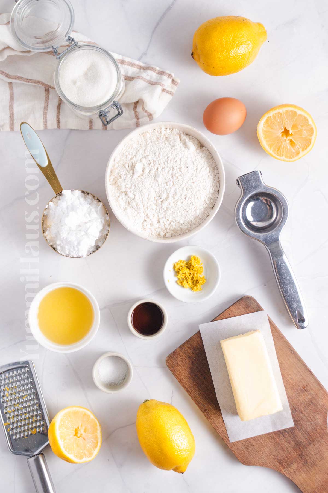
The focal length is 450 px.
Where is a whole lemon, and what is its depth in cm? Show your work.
Position in the image: (164, 435)
Edges: (145, 401), (184, 472)
Size in the image = √((184 − 145)² + (472 − 401)²) = 81 px
Actual size ≈ 9.6 cm
Depth = focal length × actual size / size in the image = 450 × 9.6 / 81 = 53.3 cm
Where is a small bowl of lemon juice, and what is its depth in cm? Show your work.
Position in the image: (64, 317)
Edges: (29, 327), (98, 307)
Size in the image = √((98 − 29)² + (327 − 307)²) = 72 px
Actual size ≈ 9.1 cm
Depth = focal length × actual size / size in the image = 450 × 9.1 / 72 = 56.9 cm
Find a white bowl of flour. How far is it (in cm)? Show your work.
Position in the image: (165, 182)
Edges: (140, 236), (190, 126)
Size in the image = √((190 − 140)² + (236 − 126)²) = 121 px
Actual size ≈ 14.6 cm
Depth = focal length × actual size / size in the image = 450 × 14.6 / 121 = 54.3 cm
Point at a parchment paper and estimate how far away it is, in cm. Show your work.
Position in the image: (223, 381)
Edges: (227, 319), (258, 434)
Size in the image = √((258 − 227)² + (434 − 319)²) = 119 px
Actual size ≈ 15.4 cm
Depth = focal length × actual size / size in the image = 450 × 15.4 / 119 = 58.2 cm
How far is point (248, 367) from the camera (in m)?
0.56
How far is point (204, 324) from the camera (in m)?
0.59
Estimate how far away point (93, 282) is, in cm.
59.7
